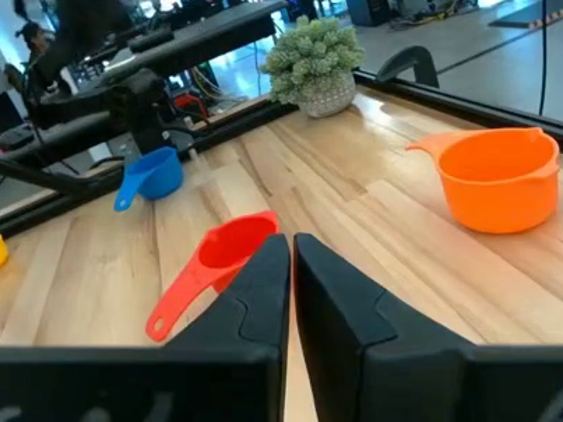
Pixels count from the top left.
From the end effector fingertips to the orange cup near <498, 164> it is 33.5 centimetres.
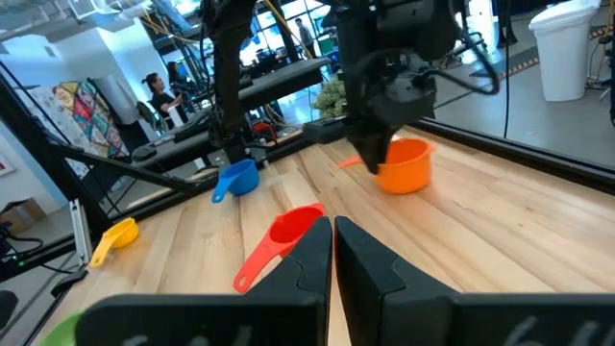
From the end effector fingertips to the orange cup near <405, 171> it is 33.9 centimetres.
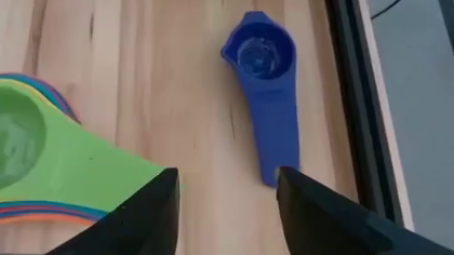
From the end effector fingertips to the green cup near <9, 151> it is 15.0 centimetres.
